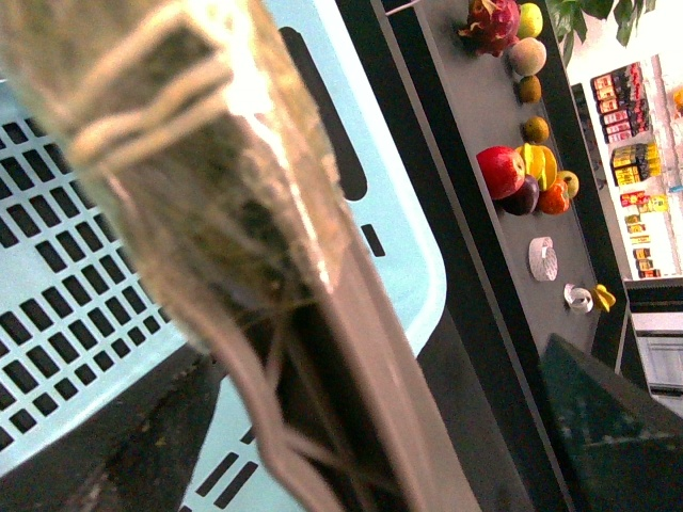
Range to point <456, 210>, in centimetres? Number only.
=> 60.1
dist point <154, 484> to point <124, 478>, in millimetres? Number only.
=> 10
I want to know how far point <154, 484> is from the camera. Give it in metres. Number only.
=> 0.075
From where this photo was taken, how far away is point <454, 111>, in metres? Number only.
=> 0.641
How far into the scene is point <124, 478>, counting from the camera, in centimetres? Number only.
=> 6.6
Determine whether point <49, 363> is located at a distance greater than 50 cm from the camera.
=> No.
